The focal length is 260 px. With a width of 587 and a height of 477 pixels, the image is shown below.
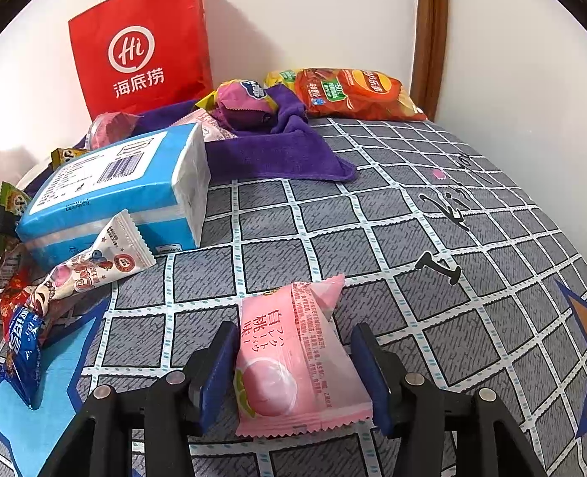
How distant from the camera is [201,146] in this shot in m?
0.181

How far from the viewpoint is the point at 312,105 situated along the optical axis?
0.315 m

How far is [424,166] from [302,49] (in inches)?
15.52

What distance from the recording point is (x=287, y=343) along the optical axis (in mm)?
91

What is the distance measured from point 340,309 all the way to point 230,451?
0.086 metres

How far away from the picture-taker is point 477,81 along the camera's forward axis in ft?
1.168

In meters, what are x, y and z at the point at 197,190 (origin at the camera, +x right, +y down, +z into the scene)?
(-0.065, -0.034, 0.166)

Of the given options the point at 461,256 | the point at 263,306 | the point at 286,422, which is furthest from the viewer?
the point at 461,256

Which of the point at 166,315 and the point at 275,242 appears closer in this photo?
the point at 166,315

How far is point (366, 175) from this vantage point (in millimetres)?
218

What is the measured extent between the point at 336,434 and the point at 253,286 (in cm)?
8.7

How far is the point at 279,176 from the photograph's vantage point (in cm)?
22.0

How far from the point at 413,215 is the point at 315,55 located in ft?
1.522

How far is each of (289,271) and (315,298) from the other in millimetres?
39

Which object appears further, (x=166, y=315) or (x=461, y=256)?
(x=461, y=256)

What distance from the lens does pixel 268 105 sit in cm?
27.7

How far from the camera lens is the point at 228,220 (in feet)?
0.593

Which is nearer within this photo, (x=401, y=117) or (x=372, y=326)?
(x=372, y=326)

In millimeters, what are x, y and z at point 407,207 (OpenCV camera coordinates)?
(87, -25, 185)

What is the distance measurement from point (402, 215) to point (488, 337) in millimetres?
105

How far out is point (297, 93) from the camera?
0.336 m

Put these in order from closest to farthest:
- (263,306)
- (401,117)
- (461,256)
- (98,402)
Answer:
(98,402), (263,306), (461,256), (401,117)

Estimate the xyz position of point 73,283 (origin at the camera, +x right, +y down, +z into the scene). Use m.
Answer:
(-0.135, 0.024, 0.114)
